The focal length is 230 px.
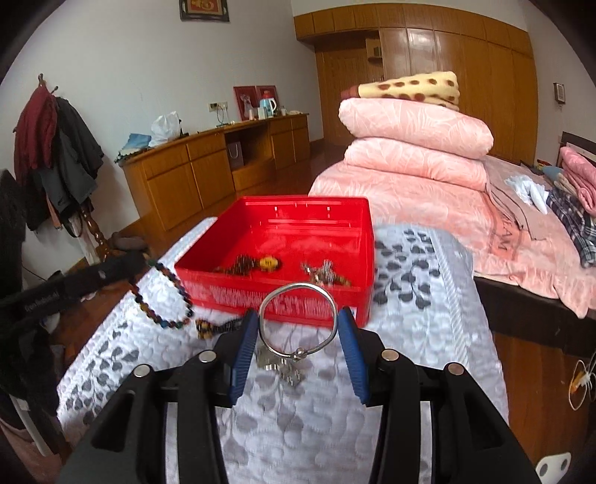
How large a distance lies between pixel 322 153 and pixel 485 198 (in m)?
2.833

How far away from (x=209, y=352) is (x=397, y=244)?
0.367 m

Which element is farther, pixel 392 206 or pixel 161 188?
pixel 161 188

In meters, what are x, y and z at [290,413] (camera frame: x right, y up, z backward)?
(-0.007, -0.150, -0.178)

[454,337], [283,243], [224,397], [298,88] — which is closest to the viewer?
[224,397]

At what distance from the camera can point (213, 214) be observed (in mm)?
1660

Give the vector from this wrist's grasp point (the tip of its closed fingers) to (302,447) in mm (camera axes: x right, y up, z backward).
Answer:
(3, -134, -18)

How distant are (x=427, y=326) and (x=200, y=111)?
8.086 feet

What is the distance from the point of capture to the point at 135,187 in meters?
1.384

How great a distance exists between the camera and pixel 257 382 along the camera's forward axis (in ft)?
0.684

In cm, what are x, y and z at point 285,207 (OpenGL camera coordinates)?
(-2.4, 8.9, -43.3)

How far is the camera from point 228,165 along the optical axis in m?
1.807

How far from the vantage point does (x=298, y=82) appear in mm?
2896

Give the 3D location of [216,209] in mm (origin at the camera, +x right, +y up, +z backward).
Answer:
(-652, 360, -1742)

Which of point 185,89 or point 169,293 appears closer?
point 169,293

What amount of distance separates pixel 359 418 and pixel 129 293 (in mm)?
411

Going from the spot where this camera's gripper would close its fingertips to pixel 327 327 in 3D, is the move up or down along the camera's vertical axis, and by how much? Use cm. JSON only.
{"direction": "down", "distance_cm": 4.8}

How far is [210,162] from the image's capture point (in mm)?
1646

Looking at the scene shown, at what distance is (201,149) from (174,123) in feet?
1.052

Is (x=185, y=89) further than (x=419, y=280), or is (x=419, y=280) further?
(x=185, y=89)

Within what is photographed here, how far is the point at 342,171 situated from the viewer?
897 mm

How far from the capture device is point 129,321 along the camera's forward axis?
0.911ft

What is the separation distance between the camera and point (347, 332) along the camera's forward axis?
0.101 m

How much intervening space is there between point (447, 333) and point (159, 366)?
0.353 meters

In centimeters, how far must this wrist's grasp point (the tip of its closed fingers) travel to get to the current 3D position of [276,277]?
21.2

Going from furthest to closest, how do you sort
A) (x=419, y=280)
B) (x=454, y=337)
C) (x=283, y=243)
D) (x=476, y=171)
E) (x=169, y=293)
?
(x=476, y=171) → (x=283, y=243) → (x=169, y=293) → (x=419, y=280) → (x=454, y=337)

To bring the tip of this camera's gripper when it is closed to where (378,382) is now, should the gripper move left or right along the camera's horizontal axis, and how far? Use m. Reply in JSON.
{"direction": "right", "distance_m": 0.027}
